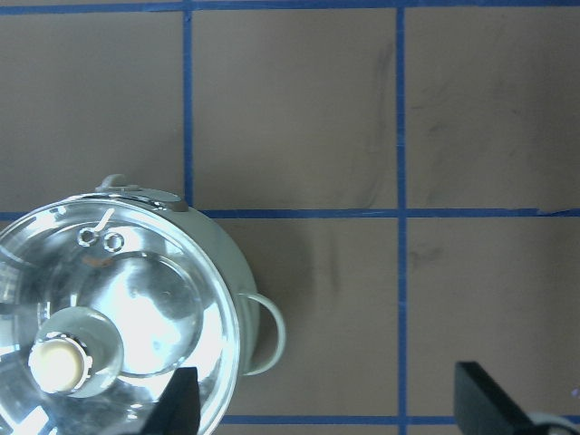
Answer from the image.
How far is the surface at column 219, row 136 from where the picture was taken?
472 mm
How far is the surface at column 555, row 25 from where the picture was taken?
464 mm
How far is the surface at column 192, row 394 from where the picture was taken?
135 mm
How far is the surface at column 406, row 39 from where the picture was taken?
466 mm
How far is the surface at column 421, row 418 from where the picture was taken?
472 mm
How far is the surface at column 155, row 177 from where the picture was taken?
474 mm
